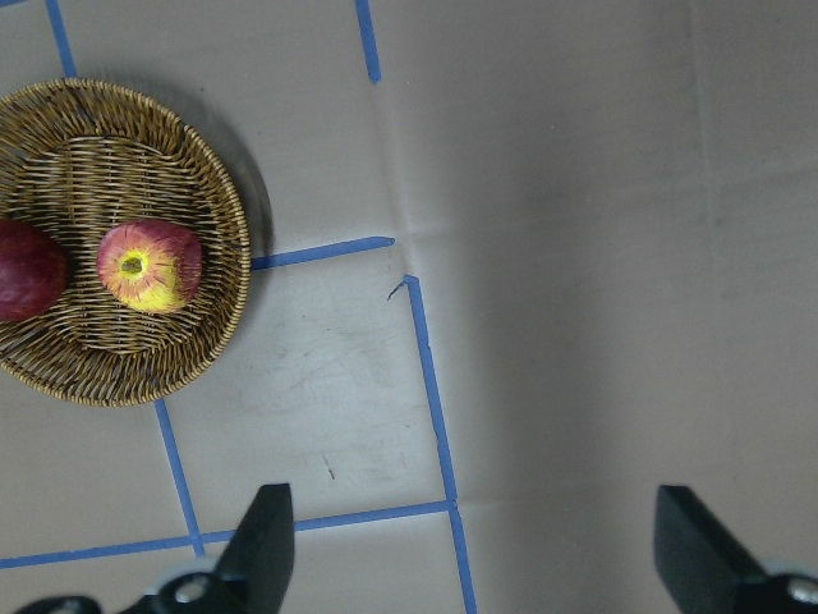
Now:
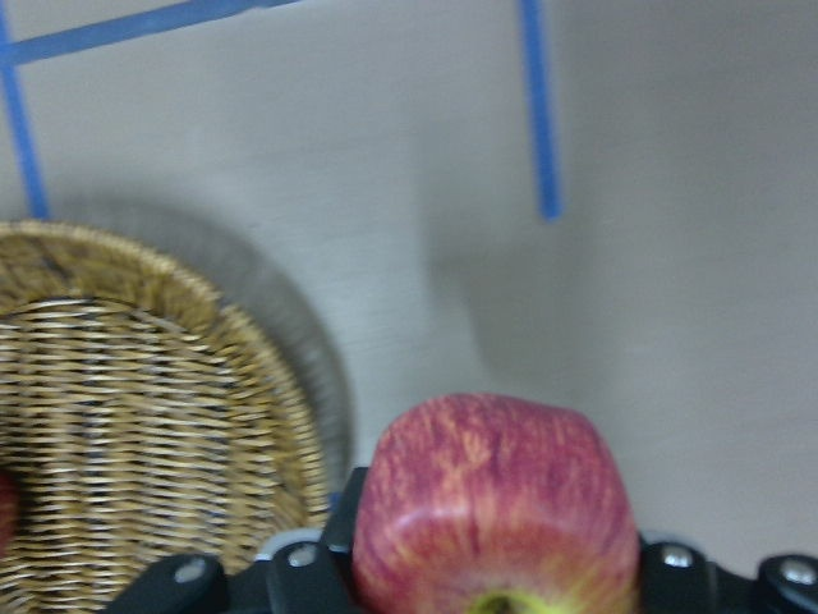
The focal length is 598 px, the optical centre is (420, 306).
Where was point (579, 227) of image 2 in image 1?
[392, 84]
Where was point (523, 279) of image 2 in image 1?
[361, 117]
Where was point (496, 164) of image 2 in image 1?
[341, 47]
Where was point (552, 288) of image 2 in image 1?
[379, 122]
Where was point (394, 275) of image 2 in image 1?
[286, 117]
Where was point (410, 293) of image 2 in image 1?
[296, 128]
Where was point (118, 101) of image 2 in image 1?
[119, 15]
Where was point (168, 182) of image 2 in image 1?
[150, 63]
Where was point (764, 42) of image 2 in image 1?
out of view
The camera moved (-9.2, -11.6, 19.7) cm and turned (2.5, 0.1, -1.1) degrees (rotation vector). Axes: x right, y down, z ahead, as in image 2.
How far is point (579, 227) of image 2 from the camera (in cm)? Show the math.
Same point in image 1: (392, 84)
Lens distortion: small
With the camera's turn undone = (392, 84) rotated by (-2.5, -0.1, 1.1) degrees = (395, 113)
Shift in x = 395 − 579 = -184 px
Pixels from centre = 395 − 420 = -25 px
Depth = (focal length × move right − pixels from centre × move ahead) ÷ shift = (598 × (-9.2) − (-25) × 19.7) ÷ (-184) = (-5501.6 − (-492.5)) ÷ (-184) = -5009.1 ÷ (-184) = 27.2 cm
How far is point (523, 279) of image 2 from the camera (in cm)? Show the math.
Same point in image 1: (361, 117)
Lens distortion: small
With the camera's turn undone = (361, 117) rotated by (-2.5, -0.1, 1.1) degrees = (364, 144)
Shift in x = 364 − 523 = -159 px
Pixels from centre = 364 − 420 = -56 px
Depth = (focal length × move right − pixels from centre × move ahead) ÷ shift = (598 × (-9.2) − (-56) × 19.7) ÷ (-159) = (-5501.6 − (-1103.2)) ÷ (-159) = -4398.4 ÷ (-159) = 27.7 cm
